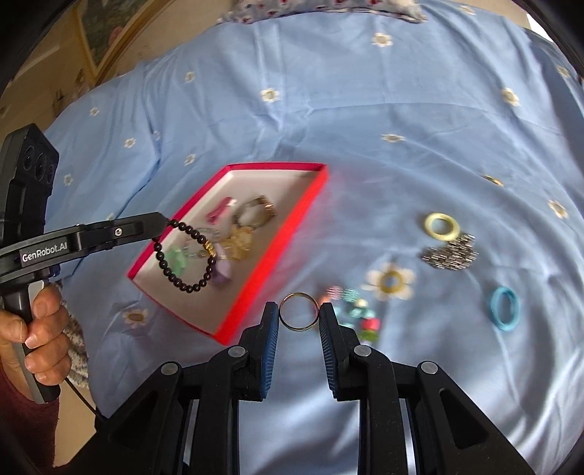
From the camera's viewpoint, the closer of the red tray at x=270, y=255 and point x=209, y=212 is the red tray at x=270, y=255.
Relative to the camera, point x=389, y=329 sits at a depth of sixteen centimetres.
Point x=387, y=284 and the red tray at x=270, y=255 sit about twelve centimetres from each other.
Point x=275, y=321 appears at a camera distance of ten centimetres.
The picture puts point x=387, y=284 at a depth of nineteen centimetres.
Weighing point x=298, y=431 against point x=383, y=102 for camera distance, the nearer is point x=298, y=431.
